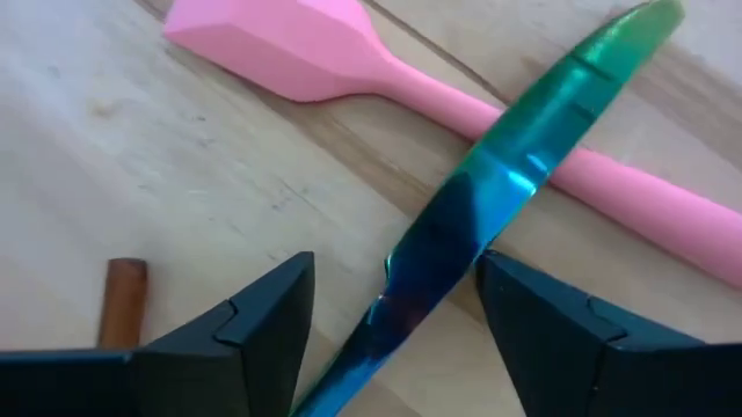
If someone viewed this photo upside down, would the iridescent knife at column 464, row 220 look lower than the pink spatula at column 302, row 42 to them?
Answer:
No.
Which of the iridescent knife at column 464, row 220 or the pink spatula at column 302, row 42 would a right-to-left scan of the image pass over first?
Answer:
The iridescent knife.
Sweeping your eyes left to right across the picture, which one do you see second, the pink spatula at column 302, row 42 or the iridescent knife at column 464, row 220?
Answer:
The iridescent knife.
